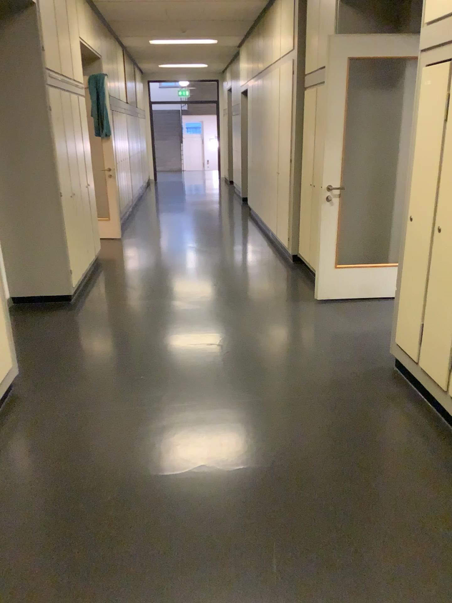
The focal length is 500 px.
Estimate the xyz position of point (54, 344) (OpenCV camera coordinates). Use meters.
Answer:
(-1.25, 0.36, 3.65)

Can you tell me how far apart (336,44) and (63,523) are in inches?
146

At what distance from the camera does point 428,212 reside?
266cm

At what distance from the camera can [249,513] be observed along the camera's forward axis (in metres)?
2.02

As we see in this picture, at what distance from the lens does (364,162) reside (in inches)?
172

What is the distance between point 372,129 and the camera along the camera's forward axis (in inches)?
171

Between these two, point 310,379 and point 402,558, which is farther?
point 310,379

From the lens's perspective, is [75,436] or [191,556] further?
[75,436]

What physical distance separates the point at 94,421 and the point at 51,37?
3.31m

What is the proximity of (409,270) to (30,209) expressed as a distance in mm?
3152

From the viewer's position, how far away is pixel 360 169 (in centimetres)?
436

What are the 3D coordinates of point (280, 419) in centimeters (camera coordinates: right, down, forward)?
(29, 66, 266)

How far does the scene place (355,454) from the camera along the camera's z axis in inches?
92.7

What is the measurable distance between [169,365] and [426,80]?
2.23 metres

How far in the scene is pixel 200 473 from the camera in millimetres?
2254

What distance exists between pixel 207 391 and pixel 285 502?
1.00m

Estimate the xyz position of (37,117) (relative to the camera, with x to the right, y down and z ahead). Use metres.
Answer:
(-1.52, -1.44, 4.04)

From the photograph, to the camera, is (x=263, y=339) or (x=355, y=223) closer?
(x=263, y=339)

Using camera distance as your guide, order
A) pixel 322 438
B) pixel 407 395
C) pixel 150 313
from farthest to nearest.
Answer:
pixel 150 313, pixel 407 395, pixel 322 438

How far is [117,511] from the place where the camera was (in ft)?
6.71

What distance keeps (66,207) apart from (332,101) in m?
2.55

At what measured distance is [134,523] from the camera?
1979 mm

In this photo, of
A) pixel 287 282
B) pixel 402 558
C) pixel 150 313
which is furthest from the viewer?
pixel 287 282
